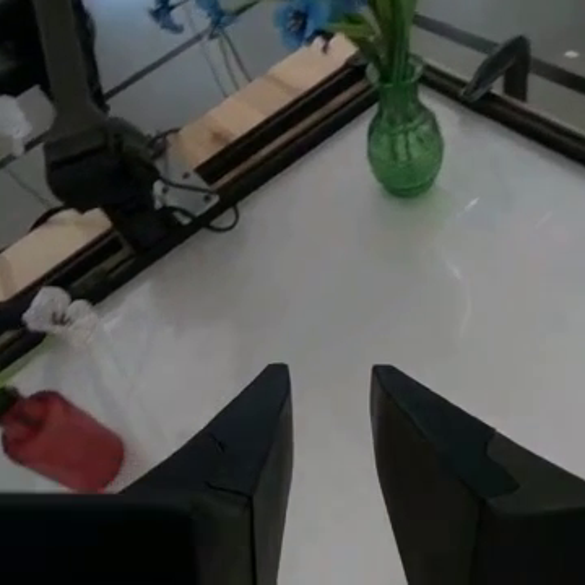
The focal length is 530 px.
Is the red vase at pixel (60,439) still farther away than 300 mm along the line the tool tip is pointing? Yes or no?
no
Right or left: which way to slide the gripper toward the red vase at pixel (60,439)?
left
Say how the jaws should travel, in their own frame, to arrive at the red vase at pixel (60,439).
left by 181 mm, then down by 188 mm, then forward by 241 mm
